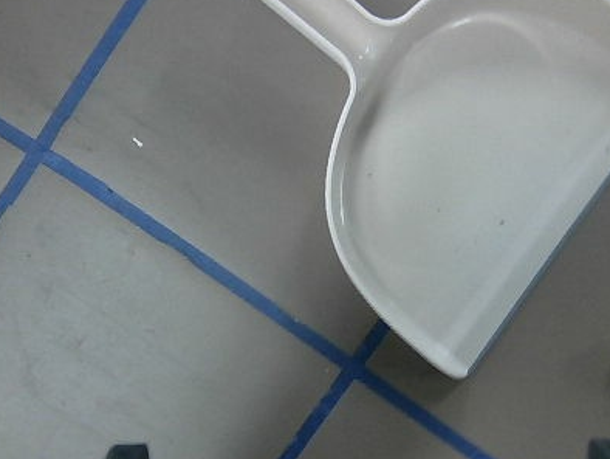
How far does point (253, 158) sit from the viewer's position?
0.46 m

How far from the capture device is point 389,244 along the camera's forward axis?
45.4cm

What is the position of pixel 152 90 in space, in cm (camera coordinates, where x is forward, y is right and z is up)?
(45.4, -9.4, 8.5)

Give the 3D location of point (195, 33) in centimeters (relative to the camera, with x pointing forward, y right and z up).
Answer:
(45.5, -6.7, 12.0)

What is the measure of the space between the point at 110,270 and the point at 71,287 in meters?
0.03

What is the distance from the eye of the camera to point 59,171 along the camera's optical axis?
0.45m

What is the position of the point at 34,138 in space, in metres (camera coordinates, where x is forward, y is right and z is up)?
(0.452, -0.166, 0.056)

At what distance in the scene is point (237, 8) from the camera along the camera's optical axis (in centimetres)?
45.6

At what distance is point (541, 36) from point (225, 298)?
0.836 ft

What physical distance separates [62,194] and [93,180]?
0.83 inches

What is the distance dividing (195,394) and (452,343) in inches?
6.55

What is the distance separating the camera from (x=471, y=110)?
1.498 feet

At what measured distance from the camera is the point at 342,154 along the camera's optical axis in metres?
0.43

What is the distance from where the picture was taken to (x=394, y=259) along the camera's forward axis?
45.4cm

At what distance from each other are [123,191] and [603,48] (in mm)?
307

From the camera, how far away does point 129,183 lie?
0.45 metres

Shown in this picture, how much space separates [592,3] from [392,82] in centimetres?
12.4

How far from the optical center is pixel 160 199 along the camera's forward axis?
455 mm
